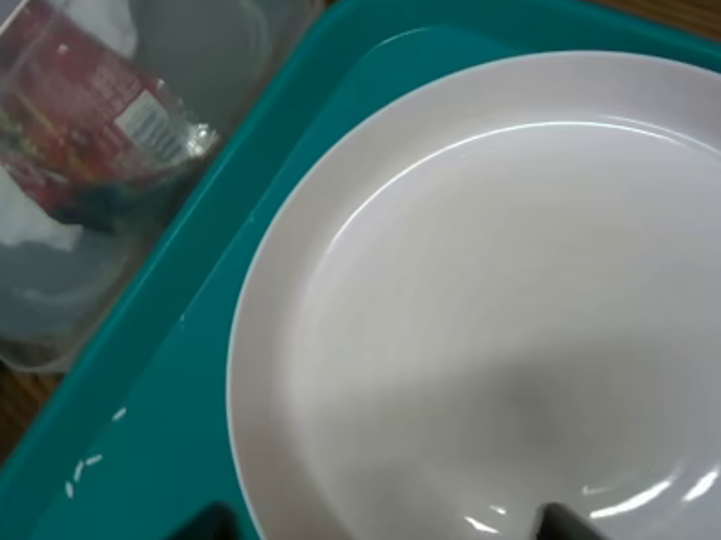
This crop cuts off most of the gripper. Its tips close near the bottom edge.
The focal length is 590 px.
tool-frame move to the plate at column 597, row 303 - 63 millimeters to the right; 2 millimeters up; 90 millimeters forward
